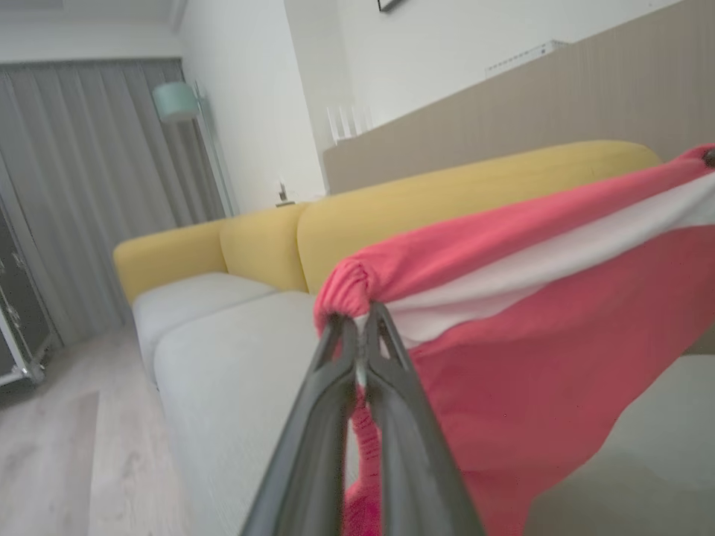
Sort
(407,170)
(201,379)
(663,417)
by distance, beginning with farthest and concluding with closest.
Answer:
(407,170)
(201,379)
(663,417)

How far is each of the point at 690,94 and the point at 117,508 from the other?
1.58 m

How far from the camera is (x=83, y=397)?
1637 mm

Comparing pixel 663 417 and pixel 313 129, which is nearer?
pixel 663 417

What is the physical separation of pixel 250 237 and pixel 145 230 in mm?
1596

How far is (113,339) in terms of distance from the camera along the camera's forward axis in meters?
2.50

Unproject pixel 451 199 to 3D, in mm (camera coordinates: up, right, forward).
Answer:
(146, 200, 781)

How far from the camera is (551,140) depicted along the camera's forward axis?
2.855ft

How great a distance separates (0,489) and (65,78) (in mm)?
2761

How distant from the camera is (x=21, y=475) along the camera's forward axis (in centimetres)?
112.0

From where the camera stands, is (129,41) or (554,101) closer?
(554,101)

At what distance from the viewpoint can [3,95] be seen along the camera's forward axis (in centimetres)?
241.0

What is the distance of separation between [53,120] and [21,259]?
1.03 metres

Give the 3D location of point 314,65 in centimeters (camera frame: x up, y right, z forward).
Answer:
(91.4, -19.3, 167.5)

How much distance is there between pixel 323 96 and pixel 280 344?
4.254 ft

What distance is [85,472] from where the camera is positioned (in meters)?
1.08

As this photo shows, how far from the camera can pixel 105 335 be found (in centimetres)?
262.0

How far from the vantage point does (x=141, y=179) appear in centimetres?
289.2

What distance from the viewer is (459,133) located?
107.8 cm

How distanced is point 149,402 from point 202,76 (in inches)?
91.12

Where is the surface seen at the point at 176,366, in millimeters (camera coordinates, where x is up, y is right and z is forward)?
(-249, -456, 902)

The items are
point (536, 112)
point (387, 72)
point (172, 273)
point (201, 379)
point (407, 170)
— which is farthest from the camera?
point (172, 273)
